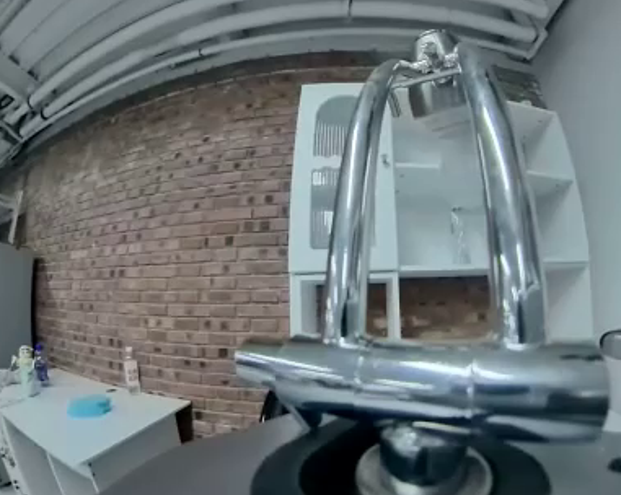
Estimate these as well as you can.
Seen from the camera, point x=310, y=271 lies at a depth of 65.9 centimetres.
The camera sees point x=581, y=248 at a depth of 50.7 centimetres.
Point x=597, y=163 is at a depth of 60.7 centimetres.
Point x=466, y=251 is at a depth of 70.9 centimetres.
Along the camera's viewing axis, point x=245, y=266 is 104.2 centimetres out.
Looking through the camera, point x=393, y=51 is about 114.9 centimetres away.
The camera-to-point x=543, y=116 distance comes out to 62.1 centimetres.
